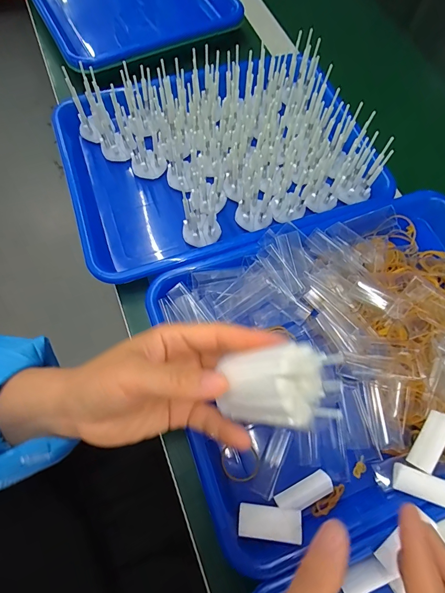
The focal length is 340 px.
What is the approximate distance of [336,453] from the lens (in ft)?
0.915

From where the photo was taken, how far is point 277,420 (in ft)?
0.592

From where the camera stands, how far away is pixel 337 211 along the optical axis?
351 millimetres

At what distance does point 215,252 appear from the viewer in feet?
1.072

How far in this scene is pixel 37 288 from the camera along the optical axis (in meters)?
1.935

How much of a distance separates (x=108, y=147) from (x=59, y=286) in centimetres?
177.1

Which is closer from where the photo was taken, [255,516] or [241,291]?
[255,516]

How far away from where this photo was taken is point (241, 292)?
0.333 metres

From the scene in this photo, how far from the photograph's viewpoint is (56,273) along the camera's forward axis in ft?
6.340

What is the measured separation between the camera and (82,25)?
0.562 meters

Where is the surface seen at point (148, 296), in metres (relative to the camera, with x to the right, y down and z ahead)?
(-0.067, 0.000, 0.312)

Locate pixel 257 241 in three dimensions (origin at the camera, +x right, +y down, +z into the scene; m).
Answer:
(0.034, -0.053, 0.327)

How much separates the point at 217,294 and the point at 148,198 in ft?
0.473

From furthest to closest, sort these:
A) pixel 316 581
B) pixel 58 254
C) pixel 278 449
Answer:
pixel 58 254 > pixel 278 449 > pixel 316 581

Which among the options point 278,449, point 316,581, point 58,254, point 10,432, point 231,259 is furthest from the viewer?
point 58,254

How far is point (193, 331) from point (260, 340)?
1.81 inches

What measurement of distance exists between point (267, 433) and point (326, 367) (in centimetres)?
7.7

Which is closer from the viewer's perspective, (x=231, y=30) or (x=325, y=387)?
(x=325, y=387)

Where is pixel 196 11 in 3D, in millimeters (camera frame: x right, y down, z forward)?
(-53, -580, 694)

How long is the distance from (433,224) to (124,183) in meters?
0.347

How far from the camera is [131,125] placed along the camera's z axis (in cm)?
38.6

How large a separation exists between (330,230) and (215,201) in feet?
0.404

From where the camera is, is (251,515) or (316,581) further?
(251,515)
